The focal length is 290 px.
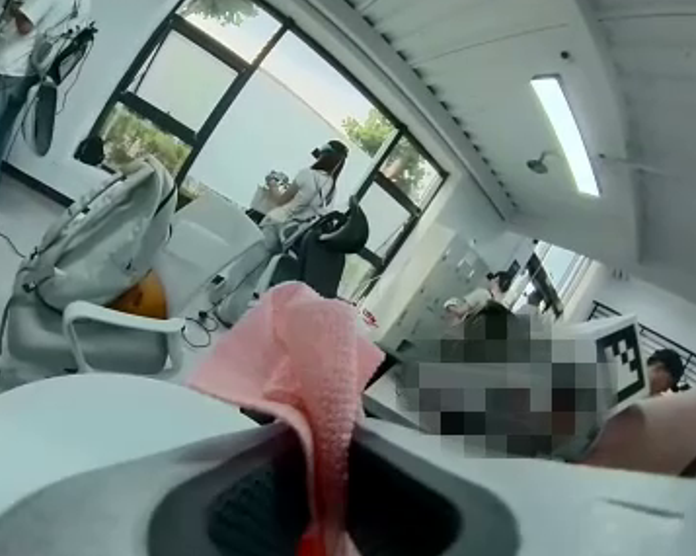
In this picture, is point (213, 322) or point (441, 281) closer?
point (213, 322)

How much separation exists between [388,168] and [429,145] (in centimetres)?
64.6

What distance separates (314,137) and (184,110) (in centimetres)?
138.9

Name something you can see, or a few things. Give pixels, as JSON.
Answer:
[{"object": "pink cloth", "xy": [293, 356]}]

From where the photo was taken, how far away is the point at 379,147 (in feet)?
11.29

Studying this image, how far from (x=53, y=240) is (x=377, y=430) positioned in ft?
2.70

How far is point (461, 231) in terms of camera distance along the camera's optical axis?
4035 mm

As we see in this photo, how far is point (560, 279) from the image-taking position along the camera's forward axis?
4369 millimetres

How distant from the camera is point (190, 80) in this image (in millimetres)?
2245

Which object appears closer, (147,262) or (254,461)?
(254,461)

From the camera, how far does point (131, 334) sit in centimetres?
64.9

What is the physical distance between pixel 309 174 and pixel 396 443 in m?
1.95

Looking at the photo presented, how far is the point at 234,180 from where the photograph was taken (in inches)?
111.42

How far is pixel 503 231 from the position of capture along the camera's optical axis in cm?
442.1

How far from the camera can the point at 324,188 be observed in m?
1.88

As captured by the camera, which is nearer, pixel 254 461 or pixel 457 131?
pixel 254 461

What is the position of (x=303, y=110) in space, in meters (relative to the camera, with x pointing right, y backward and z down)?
(-0.460, -2.888, -1.809)

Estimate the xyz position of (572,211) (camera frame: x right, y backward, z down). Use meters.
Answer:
(2.923, -3.326, -0.856)
